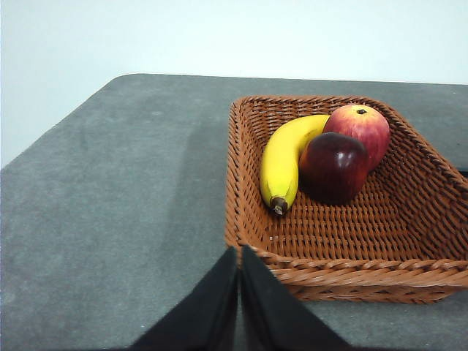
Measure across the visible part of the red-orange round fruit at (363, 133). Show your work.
Real span: about 6.7 cm
Endpoints: (339, 109), (384, 154)
Apparent span = sqrt((384 - 339)^2 + (154 - 109)^2) = 64 px
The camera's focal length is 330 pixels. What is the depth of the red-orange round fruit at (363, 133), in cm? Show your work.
Distance = focal length * real span / apparent span = 330 * 6.7 / 64 = 34.5 cm
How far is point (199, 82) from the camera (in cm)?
67.7
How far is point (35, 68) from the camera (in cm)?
70.3
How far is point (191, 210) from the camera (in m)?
0.329
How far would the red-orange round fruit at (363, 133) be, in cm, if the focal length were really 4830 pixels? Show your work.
Distance = focal length * real span / apparent span = 4830 * 6.7 / 64 = 505.6 cm
